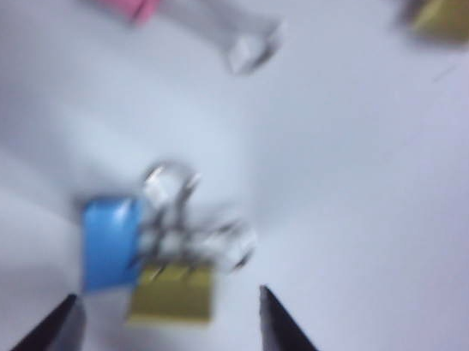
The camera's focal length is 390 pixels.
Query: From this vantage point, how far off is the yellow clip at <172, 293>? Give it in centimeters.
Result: around 11.6 centimeters
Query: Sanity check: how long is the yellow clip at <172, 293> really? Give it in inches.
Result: around 0.9 inches
